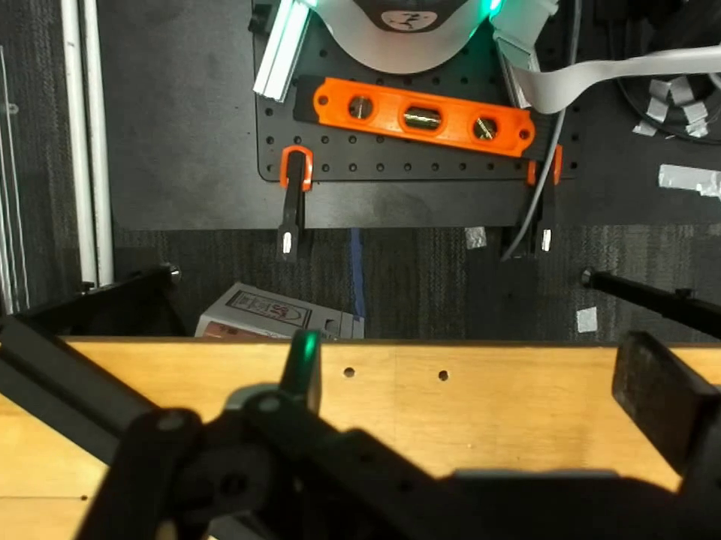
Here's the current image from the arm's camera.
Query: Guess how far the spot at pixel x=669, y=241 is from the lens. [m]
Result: Roughly 1.298m.
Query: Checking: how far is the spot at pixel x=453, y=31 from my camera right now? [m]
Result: Depth: 0.439m.
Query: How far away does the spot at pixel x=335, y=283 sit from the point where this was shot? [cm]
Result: Depth: 134.4cm.
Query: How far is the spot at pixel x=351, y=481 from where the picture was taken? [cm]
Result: 8.5cm.
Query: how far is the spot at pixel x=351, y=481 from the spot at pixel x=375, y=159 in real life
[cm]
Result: Just about 44.4cm.
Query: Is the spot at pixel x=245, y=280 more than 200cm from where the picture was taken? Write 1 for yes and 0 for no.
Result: 0
